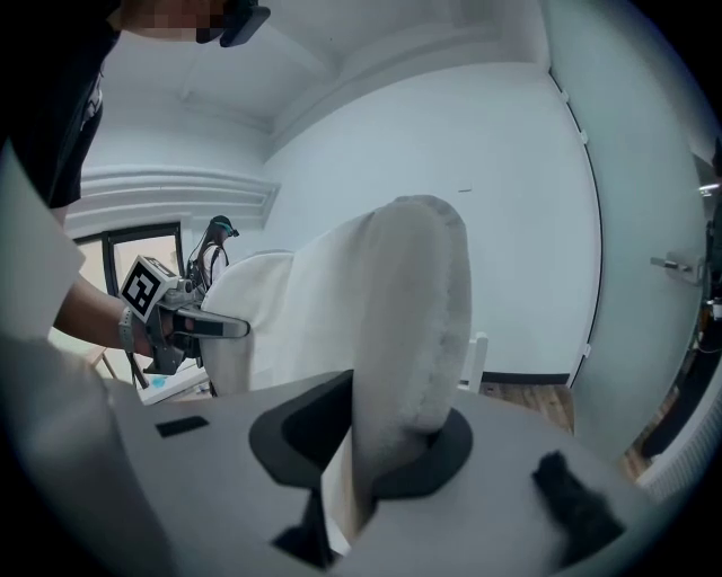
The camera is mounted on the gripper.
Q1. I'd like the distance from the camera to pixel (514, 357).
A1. 97.1 centimetres.

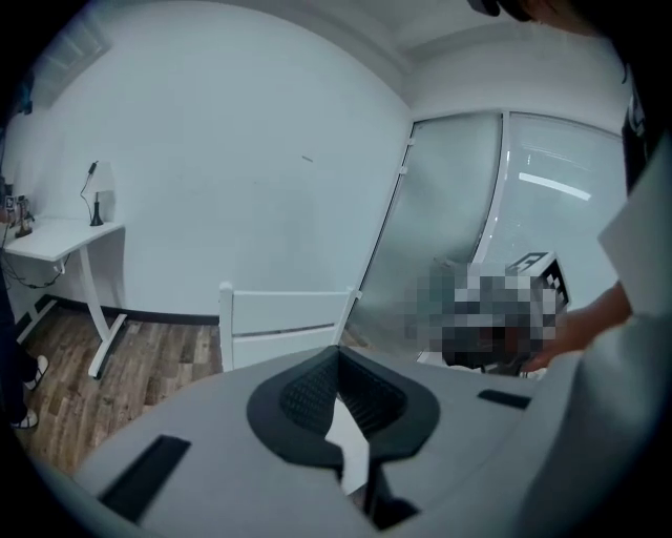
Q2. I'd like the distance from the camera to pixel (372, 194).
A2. 144.0 centimetres.

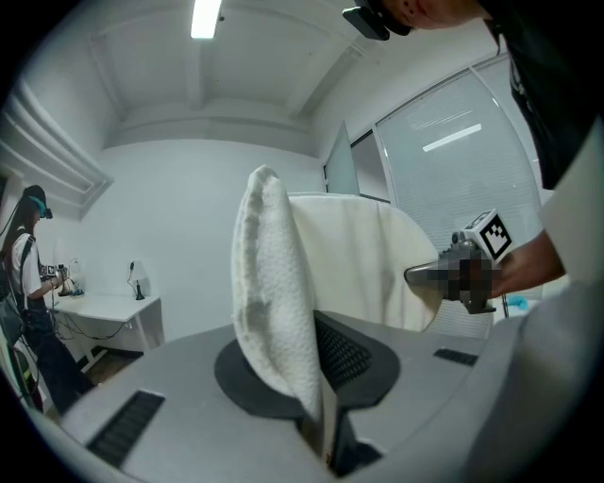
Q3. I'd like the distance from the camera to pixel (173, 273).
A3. 118.7 centimetres.

